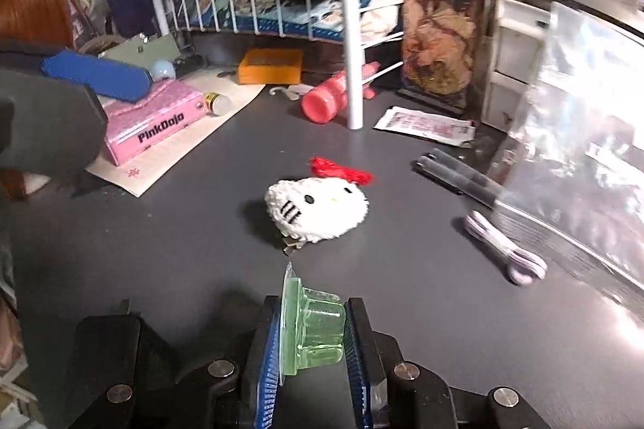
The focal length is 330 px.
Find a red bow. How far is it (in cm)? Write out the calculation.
Pixel: (322, 168)
Edges: (309, 163), (368, 183)
Span in pixels = √((368 − 309)² + (183 − 163)²) = 62 px
Physical span ≈ 3.9 cm
Distance from the camera = focal length × physical span / span in pixels = 330 × 3.9 / 62 = 20.8 cm
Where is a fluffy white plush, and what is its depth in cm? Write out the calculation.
Pixel: (313, 209)
Edges: (269, 214), (367, 204)
Span in pixels = √((367 − 269)² + (214 − 204)²) = 99 px
Physical span ≈ 5.6 cm
Distance from the camera = focal length × physical span / span in pixels = 330 × 5.6 / 99 = 18.7 cm
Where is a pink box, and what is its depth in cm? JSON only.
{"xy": [172, 104], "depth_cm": 29.5}
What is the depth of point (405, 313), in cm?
16.2
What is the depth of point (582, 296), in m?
0.147
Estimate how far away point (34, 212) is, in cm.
26.4
